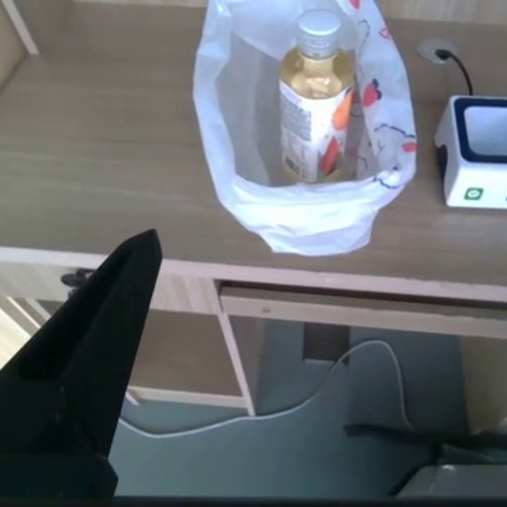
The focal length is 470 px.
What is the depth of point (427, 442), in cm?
100.6
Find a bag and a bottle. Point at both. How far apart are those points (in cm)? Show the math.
Bag: at (310, 218), depth ≈ 40.0 cm
Bottle: at (316, 65), depth ≈ 39.3 cm
Difference in the image plane ≈ 12.9 cm
Depth difference = 40.0 - 39.3 = 0.7 cm
Total distance = √(difference in the image plane² + depth difference²) = √(12.9² + 0.7²) = 12.9 cm
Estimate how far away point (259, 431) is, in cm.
101.8
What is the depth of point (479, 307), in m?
0.541
